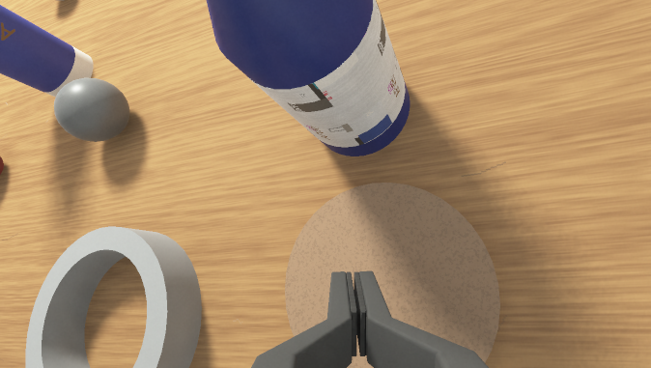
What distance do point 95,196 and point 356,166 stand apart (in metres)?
0.19

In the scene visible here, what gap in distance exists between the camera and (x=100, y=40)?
0.29 m

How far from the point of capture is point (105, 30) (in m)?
0.30

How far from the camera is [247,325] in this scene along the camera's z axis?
0.596 ft

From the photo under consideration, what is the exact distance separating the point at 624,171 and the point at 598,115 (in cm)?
2.5

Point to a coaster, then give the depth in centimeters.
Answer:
(408,267), 15.5 centimeters

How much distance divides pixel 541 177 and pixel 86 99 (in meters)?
0.26

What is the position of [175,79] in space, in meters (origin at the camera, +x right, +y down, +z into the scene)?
(-0.107, -0.074, 0.248)

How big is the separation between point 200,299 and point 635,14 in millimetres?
248

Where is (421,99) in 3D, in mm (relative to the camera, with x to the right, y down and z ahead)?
(48, -42, 174)

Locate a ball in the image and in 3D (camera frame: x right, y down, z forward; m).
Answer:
(92, 109), at (-0.147, -0.047, 0.221)

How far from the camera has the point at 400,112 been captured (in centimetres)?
16.3

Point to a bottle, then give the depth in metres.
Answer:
(304, 31), 0.095 metres

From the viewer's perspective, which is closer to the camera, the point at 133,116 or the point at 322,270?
the point at 322,270

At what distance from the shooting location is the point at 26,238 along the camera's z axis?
266mm

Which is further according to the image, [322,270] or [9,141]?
[9,141]

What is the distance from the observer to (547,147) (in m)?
0.15

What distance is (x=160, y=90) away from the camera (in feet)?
0.82

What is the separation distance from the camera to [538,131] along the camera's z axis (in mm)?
151
